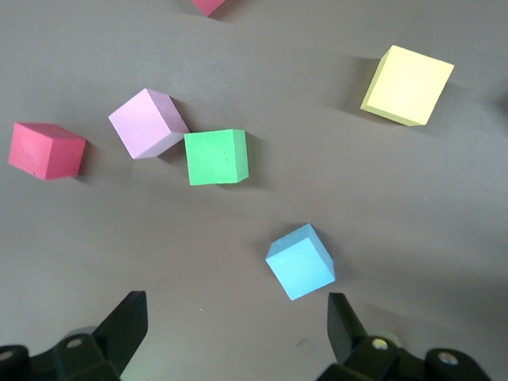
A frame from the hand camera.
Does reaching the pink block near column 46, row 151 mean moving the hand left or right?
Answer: left
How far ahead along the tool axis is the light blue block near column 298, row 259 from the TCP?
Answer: 194 mm
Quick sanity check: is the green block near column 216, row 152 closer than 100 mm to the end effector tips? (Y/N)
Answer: N
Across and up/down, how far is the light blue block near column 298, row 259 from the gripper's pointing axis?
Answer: right 59 mm and down 32 mm
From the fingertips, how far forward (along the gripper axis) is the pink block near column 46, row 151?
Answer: 249 mm
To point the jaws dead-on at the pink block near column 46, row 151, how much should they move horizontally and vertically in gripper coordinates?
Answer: left 269 mm and up 97 mm
